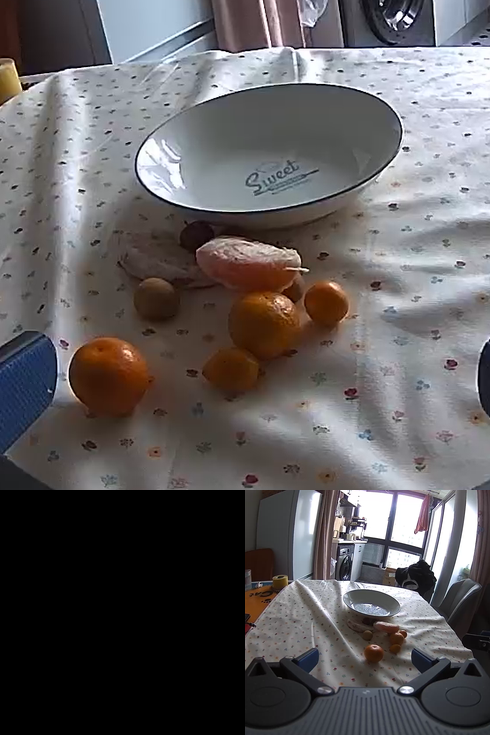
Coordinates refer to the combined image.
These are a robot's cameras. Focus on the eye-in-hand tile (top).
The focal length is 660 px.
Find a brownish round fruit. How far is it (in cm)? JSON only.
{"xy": [156, 299], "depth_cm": 39.3}
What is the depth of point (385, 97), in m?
0.629
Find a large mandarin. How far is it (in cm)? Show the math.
Location: (109, 376)
Edge pixels: (84, 344), (135, 408)
Size in pixels = sqrt((135 - 84)^2 + (408 - 344)^2) = 82 px
Physical size ≈ 4.3 cm
Distance = focal length * physical size / size in pixels = 660 * 4.3 / 82 = 34.6 cm
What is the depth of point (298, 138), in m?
0.557
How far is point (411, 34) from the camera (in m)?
2.284
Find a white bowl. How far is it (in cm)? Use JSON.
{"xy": [271, 149], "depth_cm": 55.7}
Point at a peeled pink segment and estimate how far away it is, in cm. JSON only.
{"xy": [250, 261], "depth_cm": 37.4}
